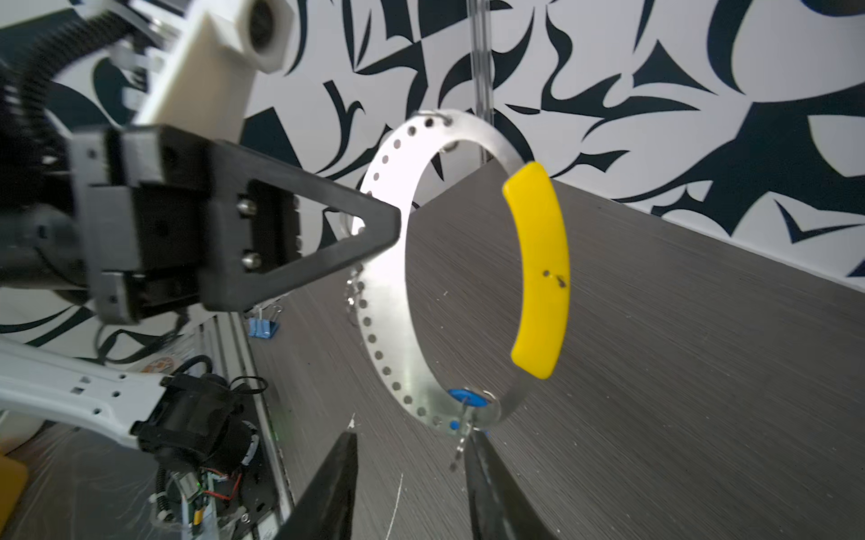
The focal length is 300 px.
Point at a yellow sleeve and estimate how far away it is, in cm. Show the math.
Pixel: (538, 271)
Opposite edges: (532, 162), (544, 379)
Size in pixels = sqrt((544 - 532)^2 + (379 - 162)^2) = 217 px
Real size ≈ 8.3 cm
Depth = focal length * real size / size in pixels = 300 * 8.3 / 217 = 11.5 cm
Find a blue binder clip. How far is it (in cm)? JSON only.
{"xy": [263, 325], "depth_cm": 56.9}
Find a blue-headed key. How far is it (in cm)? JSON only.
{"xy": [466, 397], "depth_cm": 13.9}
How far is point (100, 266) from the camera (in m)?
0.105
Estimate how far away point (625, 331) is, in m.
0.418
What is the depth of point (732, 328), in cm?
39.0
